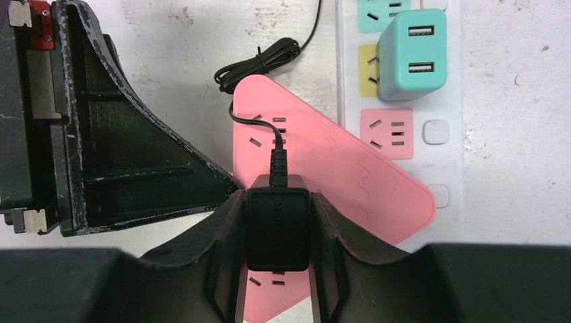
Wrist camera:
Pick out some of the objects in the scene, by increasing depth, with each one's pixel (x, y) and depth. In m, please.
1. teal USB charger: [411, 50]; 0.144 m
2. pink triangular power strip: [366, 187]; 0.165 m
3. white power strip: [440, 167]; 0.189 m

